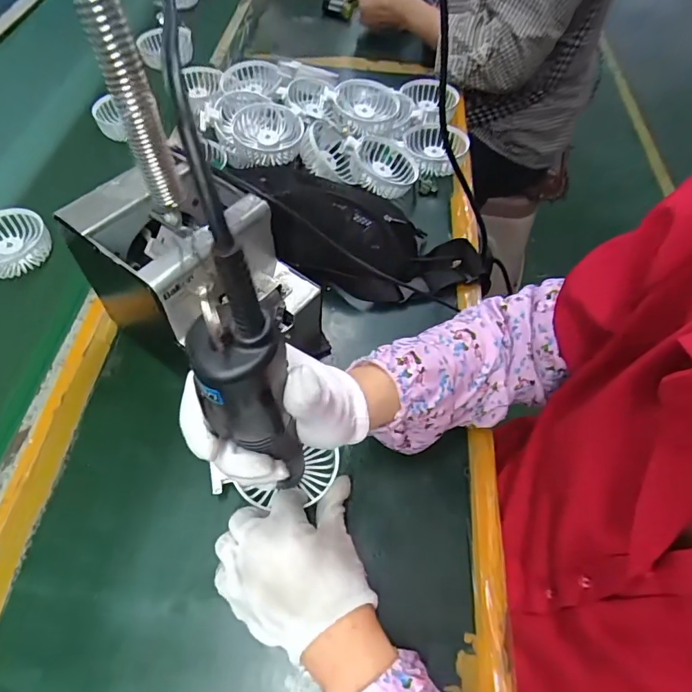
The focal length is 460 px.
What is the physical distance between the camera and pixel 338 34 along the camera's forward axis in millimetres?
842

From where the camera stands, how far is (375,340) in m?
0.490

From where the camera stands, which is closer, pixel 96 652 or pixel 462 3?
pixel 96 652

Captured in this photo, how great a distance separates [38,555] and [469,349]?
0.376 m

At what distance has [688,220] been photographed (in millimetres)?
249

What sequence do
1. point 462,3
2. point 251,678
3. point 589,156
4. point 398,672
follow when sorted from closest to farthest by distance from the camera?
point 398,672
point 251,678
point 462,3
point 589,156

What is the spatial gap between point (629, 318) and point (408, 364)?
136mm

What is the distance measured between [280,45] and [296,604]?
87.7 cm

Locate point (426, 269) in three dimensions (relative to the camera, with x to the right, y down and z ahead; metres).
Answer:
(0.090, -0.086, 0.526)

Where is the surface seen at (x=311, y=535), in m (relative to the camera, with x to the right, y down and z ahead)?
(-0.023, 0.130, 0.313)

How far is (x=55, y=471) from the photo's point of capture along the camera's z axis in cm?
39.6

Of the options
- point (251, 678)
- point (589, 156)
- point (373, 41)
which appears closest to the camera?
point (251, 678)

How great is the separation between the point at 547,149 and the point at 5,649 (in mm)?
1055

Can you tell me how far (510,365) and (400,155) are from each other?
1.235ft

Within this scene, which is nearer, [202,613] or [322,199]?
[202,613]

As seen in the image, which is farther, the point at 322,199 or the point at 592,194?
the point at 592,194

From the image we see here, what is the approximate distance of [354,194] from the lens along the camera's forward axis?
0.526 m

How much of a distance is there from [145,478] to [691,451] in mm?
389

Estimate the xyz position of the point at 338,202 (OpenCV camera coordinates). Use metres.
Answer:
(-0.008, -0.154, 0.500)

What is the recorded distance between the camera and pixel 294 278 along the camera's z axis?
1.389 ft

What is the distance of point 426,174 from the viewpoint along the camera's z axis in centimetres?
63.2

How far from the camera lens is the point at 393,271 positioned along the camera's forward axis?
0.524 meters

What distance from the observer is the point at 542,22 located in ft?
2.145
